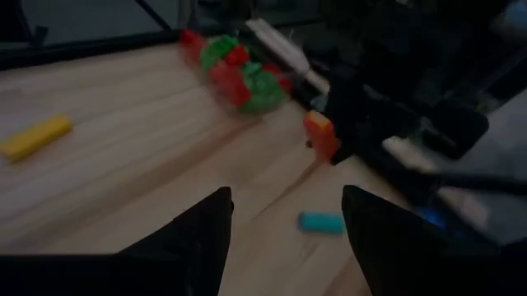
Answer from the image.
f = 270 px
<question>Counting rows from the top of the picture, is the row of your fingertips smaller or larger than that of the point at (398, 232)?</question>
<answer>smaller</answer>
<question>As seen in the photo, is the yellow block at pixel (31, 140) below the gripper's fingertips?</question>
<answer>no</answer>
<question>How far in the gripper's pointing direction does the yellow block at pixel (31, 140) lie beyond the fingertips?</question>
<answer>about 0.205 meters</answer>
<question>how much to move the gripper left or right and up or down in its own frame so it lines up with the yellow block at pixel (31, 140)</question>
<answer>left: 0.293 meters, down: 0.042 meters</answer>
